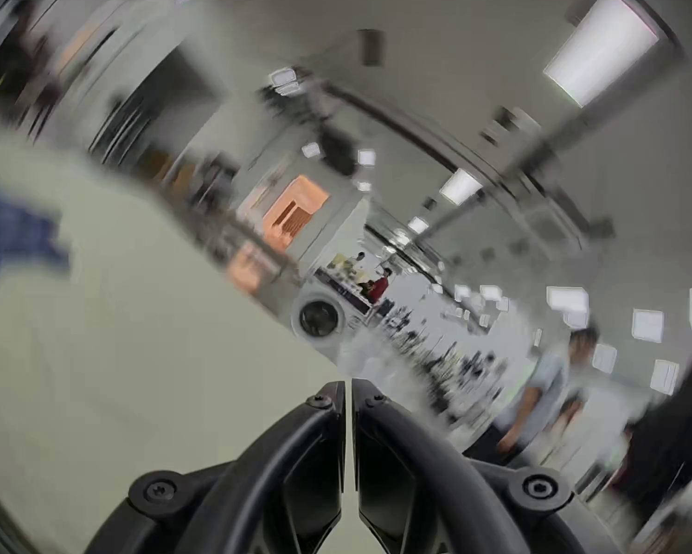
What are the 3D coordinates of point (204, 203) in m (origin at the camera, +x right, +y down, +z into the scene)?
(-3.436, -1.738, 5.643)

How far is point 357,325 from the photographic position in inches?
89.36

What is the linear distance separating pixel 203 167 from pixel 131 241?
19.467 ft

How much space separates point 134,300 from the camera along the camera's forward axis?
0.491m

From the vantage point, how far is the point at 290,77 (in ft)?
17.961

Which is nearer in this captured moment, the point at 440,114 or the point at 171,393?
the point at 171,393

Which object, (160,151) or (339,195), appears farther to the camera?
(339,195)

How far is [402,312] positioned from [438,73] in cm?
703.9

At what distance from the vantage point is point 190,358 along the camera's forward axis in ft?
1.655

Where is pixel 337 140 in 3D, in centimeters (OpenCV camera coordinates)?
(-21.9, -326.1, 576.4)

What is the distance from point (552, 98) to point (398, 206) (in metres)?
6.415

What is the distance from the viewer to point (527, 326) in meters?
6.288

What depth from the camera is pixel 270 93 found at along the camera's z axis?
5.520 m

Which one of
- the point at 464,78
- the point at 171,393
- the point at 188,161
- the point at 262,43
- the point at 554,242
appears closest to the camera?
the point at 171,393

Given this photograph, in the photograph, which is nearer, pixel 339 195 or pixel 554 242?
pixel 554 242

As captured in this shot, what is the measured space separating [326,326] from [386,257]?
7136mm

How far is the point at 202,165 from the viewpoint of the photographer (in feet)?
17.370

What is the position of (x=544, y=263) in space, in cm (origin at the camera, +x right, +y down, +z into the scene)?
(585.7, -36.1, 634.5)

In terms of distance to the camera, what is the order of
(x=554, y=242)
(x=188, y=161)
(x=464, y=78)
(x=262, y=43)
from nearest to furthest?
(x=554, y=242), (x=464, y=78), (x=188, y=161), (x=262, y=43)

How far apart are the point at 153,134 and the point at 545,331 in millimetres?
11668

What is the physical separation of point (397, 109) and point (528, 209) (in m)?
4.530

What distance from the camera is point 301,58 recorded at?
19.817 feet

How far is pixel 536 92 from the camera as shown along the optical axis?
2.992m
